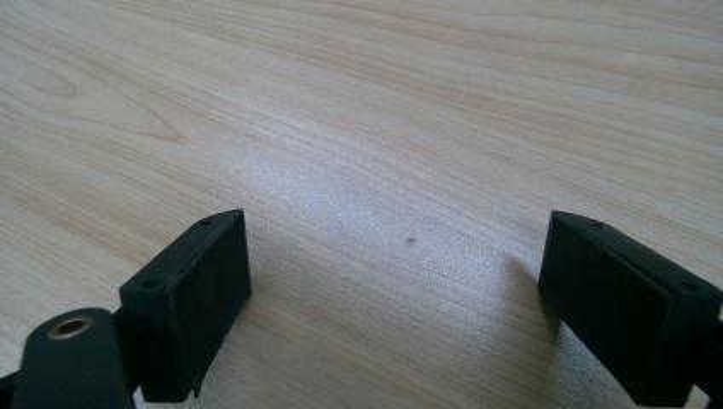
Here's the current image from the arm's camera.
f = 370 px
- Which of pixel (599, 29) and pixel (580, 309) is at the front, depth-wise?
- pixel (580, 309)
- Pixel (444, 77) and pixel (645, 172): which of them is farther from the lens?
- pixel (444, 77)
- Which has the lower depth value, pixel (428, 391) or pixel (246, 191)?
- pixel (428, 391)
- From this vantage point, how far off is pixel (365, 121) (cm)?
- 13.1 centimetres
